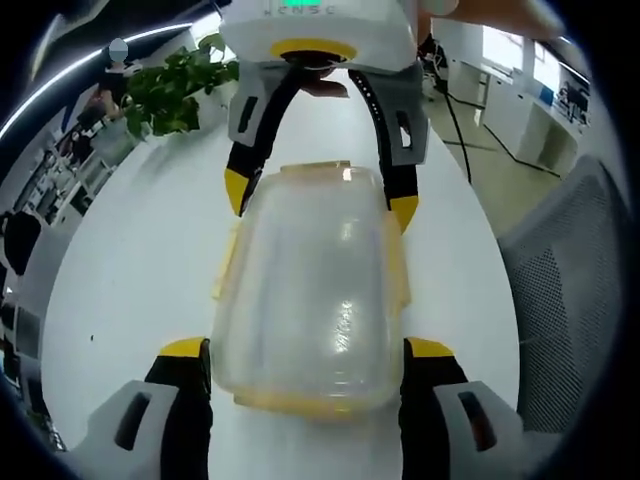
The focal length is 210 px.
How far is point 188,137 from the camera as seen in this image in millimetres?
510

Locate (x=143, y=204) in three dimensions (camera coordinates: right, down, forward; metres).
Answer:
(-0.383, -0.083, 0.349)

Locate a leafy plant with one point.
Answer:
(165, 85)

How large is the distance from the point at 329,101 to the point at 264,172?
30.5 cm

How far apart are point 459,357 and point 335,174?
0.205 m

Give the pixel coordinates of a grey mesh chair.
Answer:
[571, 290]

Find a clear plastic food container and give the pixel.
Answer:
(310, 290)

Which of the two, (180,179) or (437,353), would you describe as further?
(180,179)

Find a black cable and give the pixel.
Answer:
[459, 134]

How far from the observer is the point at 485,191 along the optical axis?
1209mm

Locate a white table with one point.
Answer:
(119, 270)

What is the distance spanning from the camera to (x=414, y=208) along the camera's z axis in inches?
5.31

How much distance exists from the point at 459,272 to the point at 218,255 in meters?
0.263

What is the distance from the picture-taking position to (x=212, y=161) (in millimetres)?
366

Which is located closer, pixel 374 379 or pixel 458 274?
pixel 374 379

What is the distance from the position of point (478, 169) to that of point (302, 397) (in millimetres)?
1999

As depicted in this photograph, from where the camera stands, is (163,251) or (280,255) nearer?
(280,255)

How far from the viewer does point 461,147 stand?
4.946ft

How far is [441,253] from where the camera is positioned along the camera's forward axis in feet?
0.617

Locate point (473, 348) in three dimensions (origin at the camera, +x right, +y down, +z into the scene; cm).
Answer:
(13.8, 9.3, 13.0)

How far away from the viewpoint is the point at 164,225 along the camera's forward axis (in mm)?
285

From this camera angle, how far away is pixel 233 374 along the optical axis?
0.122 metres
